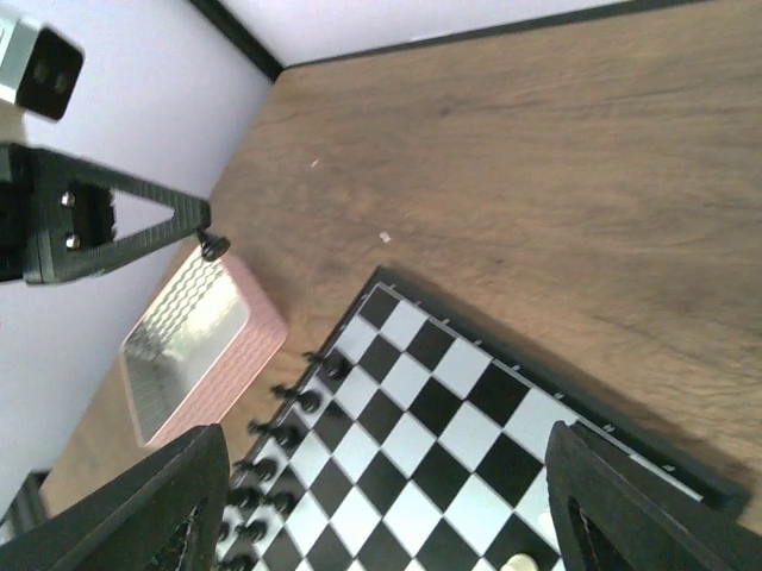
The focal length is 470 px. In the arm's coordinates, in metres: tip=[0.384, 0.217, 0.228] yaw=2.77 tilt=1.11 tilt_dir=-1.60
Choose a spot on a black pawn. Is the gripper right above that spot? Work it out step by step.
Black pawn: at (307, 399)
Spot straight below the gripper: (609, 529)
Error right in the image ≈ -0.200 m
Error up in the image ≈ 0.101 m
Image right, in the arm's axes = (cos(yaw), sin(yaw)) = (cos(2.77), sin(2.77)) = (-0.932, 0.363)
Image up, in the arm's axes = (-sin(yaw), cos(yaw)) = (-0.363, -0.932)
Move = error right × image right + error up × image up = -0.200 × (-0.932, 0.363) + 0.101 × (-0.363, -0.932) = (0.150, -0.167) m
New position = tip + move = (0.384, 0.217) + (0.150, -0.167) = (0.534, 0.050) m
Length of the move = √(0.150² + (-0.167)²) = 0.224 m
Lined up (within 0.02 m)? 0.224 ≥ 0.02, so no
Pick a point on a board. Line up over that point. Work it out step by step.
Board: at (413, 470)
Spot straight below the gripper: (609, 529)
Error right in the image ≈ -0.108 m
Error up in the image ≈ 0.038 m
Image right, in the arm's axes = (cos(yaw), sin(yaw)) = (cos(2.77), sin(2.77)) = (-0.932, 0.363)
Image up, in the arm's axes = (-sin(yaw), cos(yaw)) = (-0.363, -0.932)
Move = error right × image right + error up × image up = -0.108 × (-0.932, 0.363) + 0.038 × (-0.363, -0.932) = (0.087, -0.075) m
New position = tip + move = (0.384, 0.217) + (0.087, -0.075) = (0.471, 0.142) m
Length of the move = √(0.087² + (-0.075)²) = 0.115 m
Lined up to begin with (within 0.02 m)? 0.115 ≥ 0.02, so no
